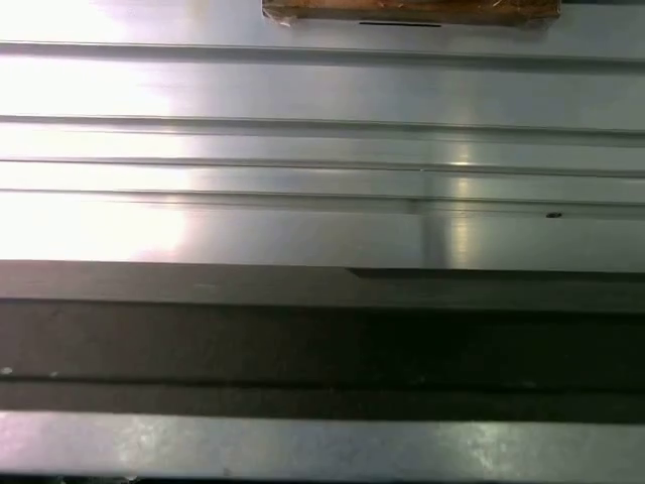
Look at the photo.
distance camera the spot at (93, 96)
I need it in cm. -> 21.5 cm
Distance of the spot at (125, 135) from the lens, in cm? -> 21.7 cm
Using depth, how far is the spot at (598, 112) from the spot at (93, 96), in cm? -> 27.5 cm
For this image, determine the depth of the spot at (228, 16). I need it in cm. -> 21.6 cm
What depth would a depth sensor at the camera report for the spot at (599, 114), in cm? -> 21.6 cm
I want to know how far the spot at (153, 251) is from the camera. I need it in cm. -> 22.3 cm
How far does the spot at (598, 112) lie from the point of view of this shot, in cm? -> 21.6 cm
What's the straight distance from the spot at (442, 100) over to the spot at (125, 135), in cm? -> 17.4 cm
